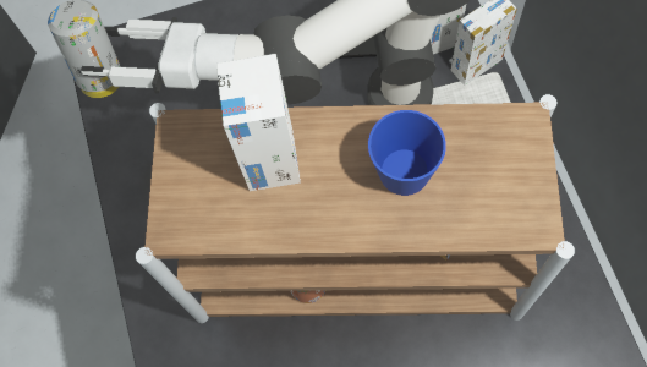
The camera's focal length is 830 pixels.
Q1. Between the surface at (188, 116) and the cup at (406, 151), how far is it?
A. 0.6 feet
B. 0.9 feet
A1. B

Q2. What distance separates the jar at (83, 44) from the camera?
A. 3.8 feet
B. 2.4 feet
C. 0.9 feet
D. 1.5 feet
A2. A

Q3. Give me the depth of the surface at (339, 277).
A. 3.9 feet
B. 7.4 feet
C. 2.0 feet
D. 1.1 feet
A3. A

Q4. So which is further, the cup at (406, 151) or the surface at (149, 288)?
A. the cup at (406, 151)
B. the surface at (149, 288)
A4. B

Q5. Range to the box at (482, 38)?
A. 6.6 feet
B. 9.7 feet
C. 4.4 feet
A5. C

